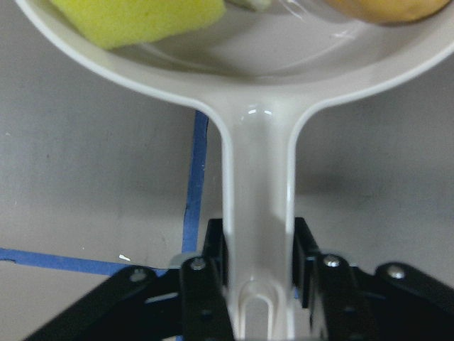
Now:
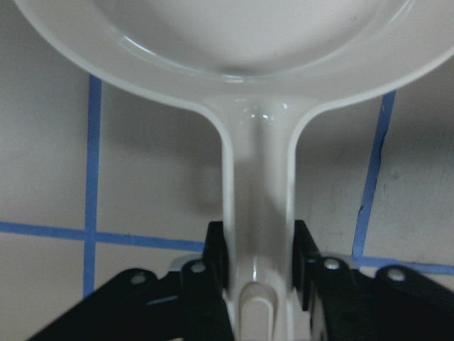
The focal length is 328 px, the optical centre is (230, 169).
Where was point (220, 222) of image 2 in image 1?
on the gripper
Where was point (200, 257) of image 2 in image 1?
on the gripper
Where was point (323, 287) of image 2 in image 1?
on the gripper
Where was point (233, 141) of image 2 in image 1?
moved
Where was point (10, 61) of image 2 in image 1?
out of view
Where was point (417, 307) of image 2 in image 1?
on the gripper
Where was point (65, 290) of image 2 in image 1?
out of view
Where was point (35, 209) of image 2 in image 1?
out of view
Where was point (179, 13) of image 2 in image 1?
out of view
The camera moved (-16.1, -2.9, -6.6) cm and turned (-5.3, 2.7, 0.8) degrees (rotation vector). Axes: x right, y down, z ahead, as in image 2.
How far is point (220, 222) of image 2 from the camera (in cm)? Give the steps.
Match in image 1: it moves with the camera, so can't triangulate
Depth by eye ≈ 14.9 cm
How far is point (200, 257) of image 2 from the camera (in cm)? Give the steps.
Match in image 1: it moves with the camera, so can't triangulate
Depth by eye ≈ 11.5 cm
